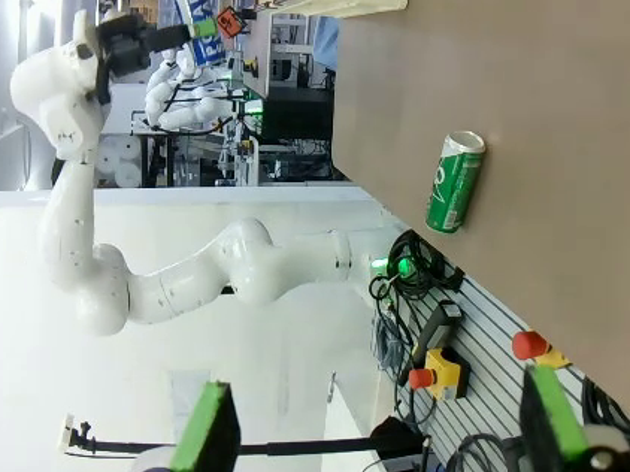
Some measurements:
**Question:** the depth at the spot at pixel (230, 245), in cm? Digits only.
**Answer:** 109.9

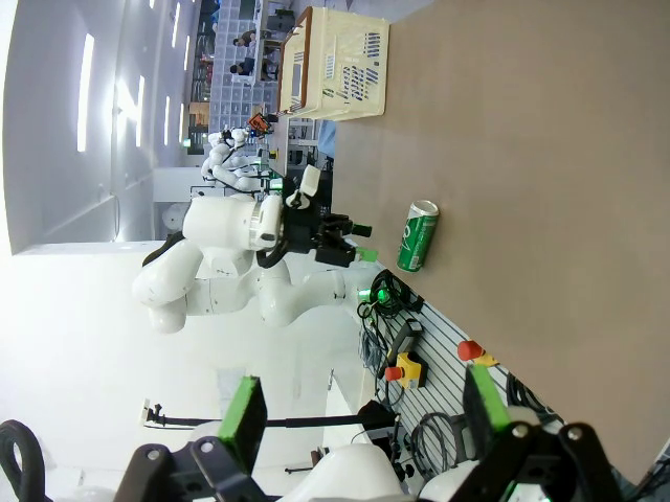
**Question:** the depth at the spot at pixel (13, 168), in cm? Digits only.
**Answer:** 169.9

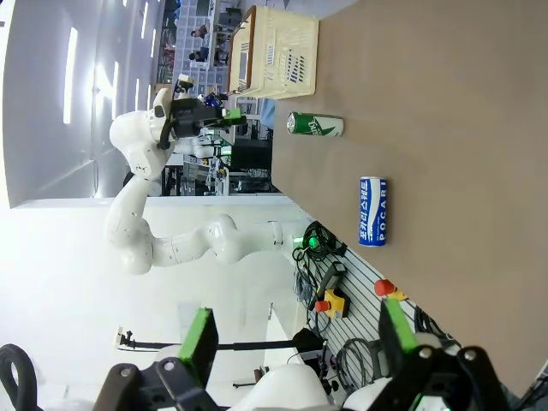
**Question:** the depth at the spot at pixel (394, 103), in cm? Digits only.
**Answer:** 53.9

